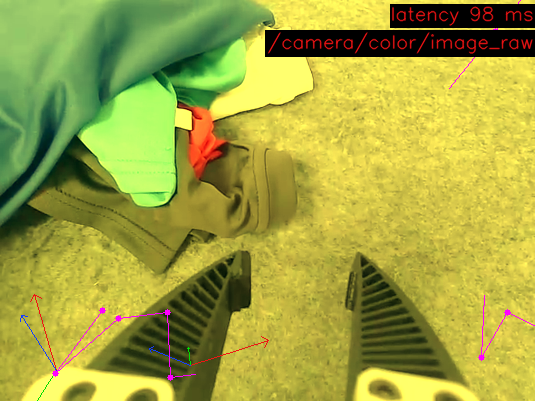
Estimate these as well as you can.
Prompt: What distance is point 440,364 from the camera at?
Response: Approximately 3 inches.

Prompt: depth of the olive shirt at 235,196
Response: Approximately 9 inches.

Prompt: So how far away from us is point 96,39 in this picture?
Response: Approximately 8 inches.

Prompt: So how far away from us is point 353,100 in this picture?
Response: Approximately 13 inches.

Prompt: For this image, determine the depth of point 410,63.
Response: Approximately 14 inches.

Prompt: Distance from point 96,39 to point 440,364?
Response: Approximately 9 inches.

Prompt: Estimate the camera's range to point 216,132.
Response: Approximately 12 inches.

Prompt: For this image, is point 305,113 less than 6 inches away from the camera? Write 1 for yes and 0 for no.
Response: 0

